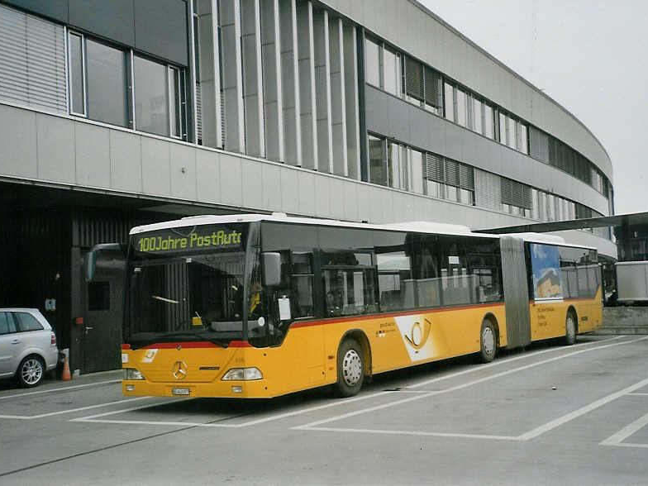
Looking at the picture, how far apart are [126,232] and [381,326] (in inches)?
372

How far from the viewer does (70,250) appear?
64.3 ft

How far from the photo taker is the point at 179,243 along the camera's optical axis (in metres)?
12.0

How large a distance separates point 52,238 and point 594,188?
1920 inches

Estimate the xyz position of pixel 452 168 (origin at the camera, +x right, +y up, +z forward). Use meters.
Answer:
(5.75, 3.35, 36.72)

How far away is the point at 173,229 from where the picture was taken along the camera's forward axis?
12.1 m

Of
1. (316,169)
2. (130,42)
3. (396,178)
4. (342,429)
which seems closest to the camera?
(342,429)

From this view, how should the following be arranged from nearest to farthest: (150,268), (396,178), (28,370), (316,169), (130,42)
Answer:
1. (150,268)
2. (28,370)
3. (130,42)
4. (316,169)
5. (396,178)

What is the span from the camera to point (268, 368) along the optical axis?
37.8 ft

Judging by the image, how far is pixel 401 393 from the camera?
1366 cm

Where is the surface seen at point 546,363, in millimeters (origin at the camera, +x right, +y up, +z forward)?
(4934, -2664, 18181)

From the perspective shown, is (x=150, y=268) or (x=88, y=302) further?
(x=88, y=302)

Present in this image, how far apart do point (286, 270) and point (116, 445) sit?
379cm

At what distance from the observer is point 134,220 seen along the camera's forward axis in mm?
21631

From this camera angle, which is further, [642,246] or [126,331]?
[642,246]

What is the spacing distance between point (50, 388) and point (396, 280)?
7.58 m

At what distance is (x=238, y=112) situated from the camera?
23207 mm

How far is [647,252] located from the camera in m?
30.7

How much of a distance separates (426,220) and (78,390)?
66.0ft

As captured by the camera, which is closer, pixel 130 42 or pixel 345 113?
pixel 130 42

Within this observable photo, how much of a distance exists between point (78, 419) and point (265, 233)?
152 inches

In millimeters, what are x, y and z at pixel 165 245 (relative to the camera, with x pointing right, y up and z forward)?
(-2339, -43, 12098)

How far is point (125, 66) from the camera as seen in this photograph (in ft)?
66.3
